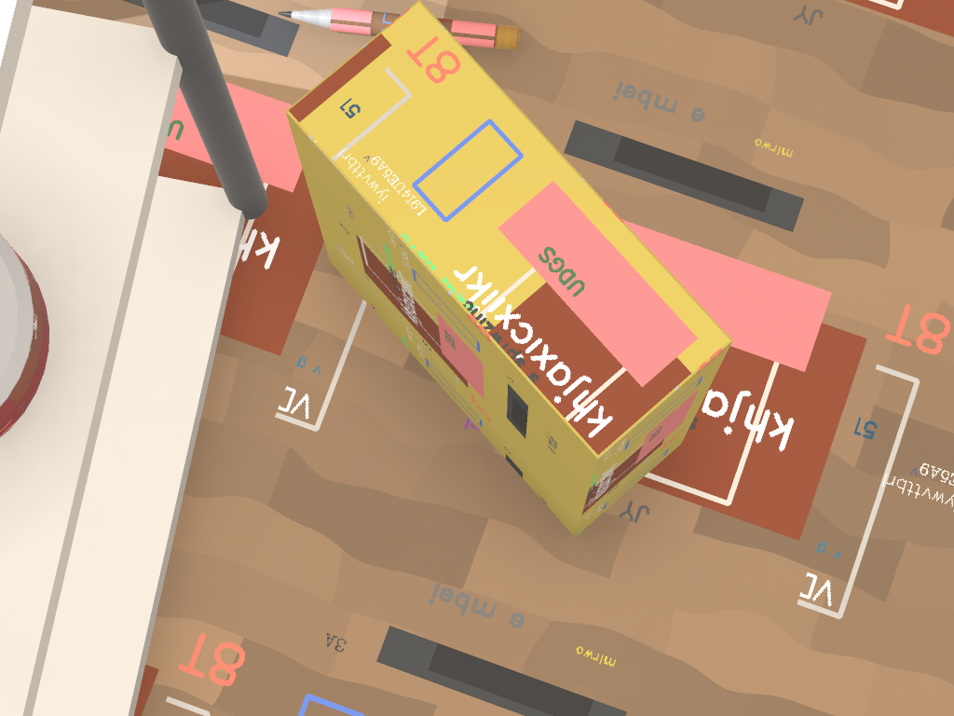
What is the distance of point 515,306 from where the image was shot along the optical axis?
75.3cm

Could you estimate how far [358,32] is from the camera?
3.252 feet

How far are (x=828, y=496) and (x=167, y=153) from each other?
0.319 m

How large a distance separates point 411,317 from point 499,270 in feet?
0.433

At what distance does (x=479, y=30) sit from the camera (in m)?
0.987

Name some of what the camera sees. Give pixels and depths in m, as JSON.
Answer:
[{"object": "pen", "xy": [383, 19], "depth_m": 0.988}]

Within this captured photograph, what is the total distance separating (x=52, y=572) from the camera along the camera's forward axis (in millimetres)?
737

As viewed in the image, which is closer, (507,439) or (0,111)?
(0,111)

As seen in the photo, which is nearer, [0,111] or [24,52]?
[0,111]

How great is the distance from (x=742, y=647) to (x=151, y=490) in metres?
0.253

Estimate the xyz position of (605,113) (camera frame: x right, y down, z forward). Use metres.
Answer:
(0.056, -0.106, 0.990)

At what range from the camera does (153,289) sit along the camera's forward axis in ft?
3.154

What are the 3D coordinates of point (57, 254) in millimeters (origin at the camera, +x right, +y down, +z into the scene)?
(-139, -34, 757)

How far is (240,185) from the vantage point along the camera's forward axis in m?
0.930

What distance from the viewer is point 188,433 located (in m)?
0.949

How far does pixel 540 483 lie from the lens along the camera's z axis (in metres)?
0.918

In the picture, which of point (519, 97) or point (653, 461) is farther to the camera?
point (519, 97)

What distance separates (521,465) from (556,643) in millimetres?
77
